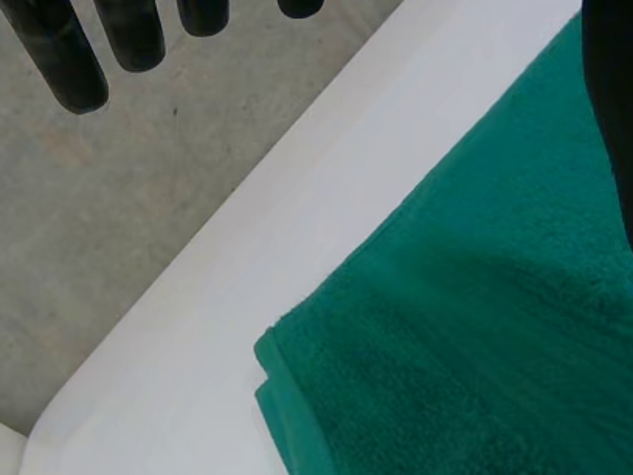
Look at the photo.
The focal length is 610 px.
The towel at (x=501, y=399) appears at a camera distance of 171 mm.
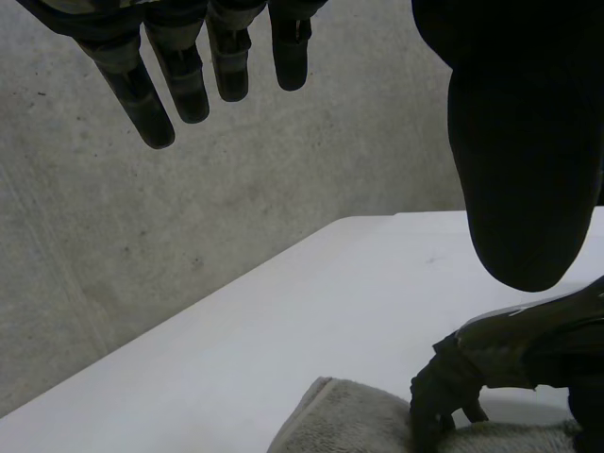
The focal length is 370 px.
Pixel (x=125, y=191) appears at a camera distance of 649 mm.
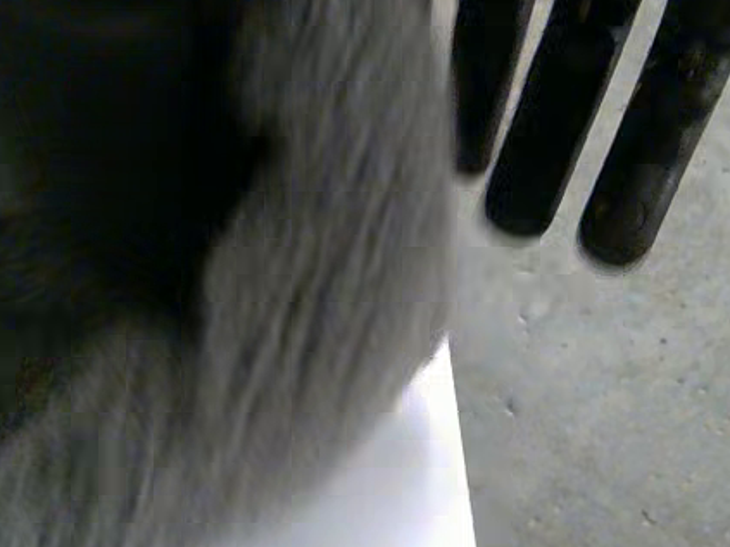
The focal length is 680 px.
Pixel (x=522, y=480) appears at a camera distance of 580 mm.
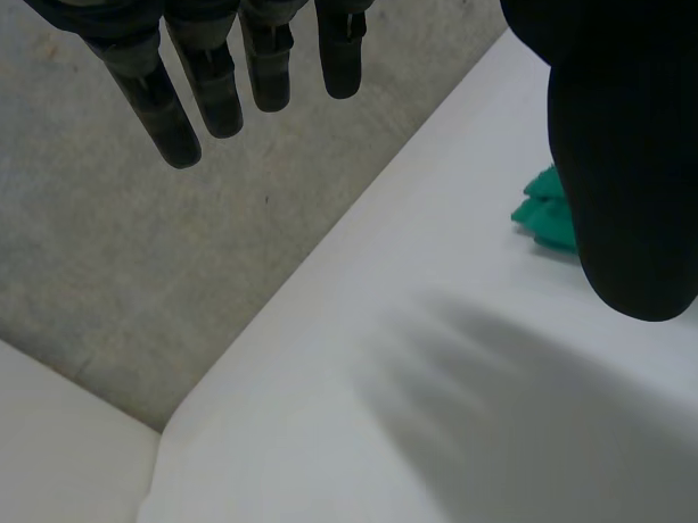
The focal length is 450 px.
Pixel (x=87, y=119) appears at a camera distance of 559 mm.
